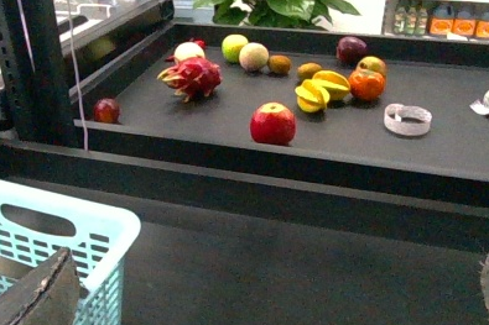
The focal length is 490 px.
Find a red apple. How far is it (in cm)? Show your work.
Pixel: (272, 124)
Endpoints: (250, 123), (295, 123)
Apparent size = 295 − 250 = 45 px
Real size ≈ 8.9 cm
Distance = focal length × real size ÷ apparent size = 490 × 8.9 ÷ 45 = 96.9 cm
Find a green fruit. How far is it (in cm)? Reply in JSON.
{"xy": [234, 43], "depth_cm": 139.9}
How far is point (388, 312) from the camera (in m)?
0.632
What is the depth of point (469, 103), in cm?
115.7
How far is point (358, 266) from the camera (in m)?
0.702
